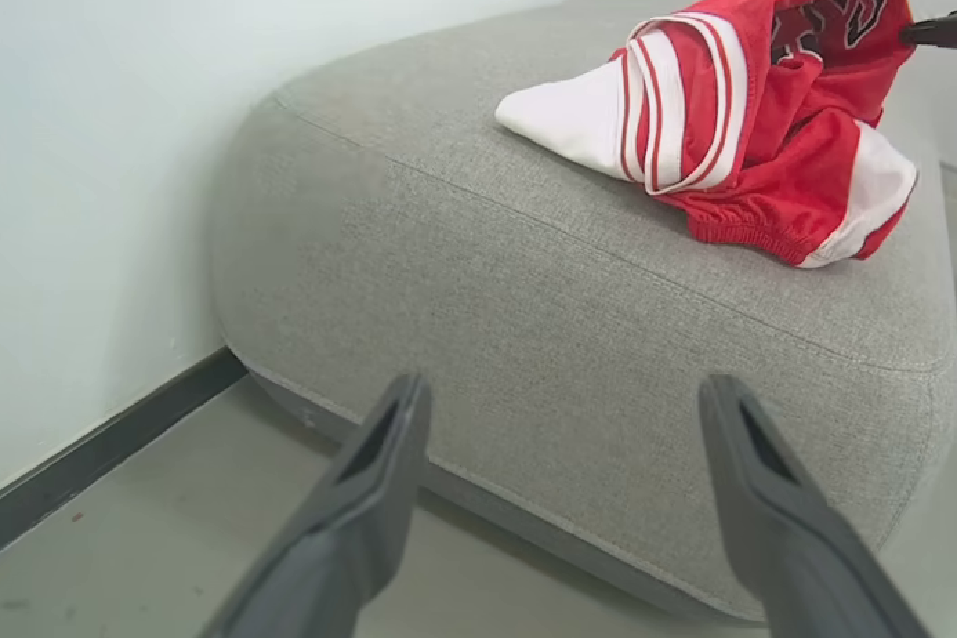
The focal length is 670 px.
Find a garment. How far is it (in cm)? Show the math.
Location: (724, 115)
Opposite edges: (517, 132), (880, 116)
Size in the image = √((880 - 517)² + (132 - 116)²) = 363 px
Real size ≈ 23.0 cm
Depth = focal length · real size / size in the image = 670 · 23.0 / 363 = 42.5 cm
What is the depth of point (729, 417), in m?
0.118
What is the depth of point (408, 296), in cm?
44.7
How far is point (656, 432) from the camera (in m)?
0.435
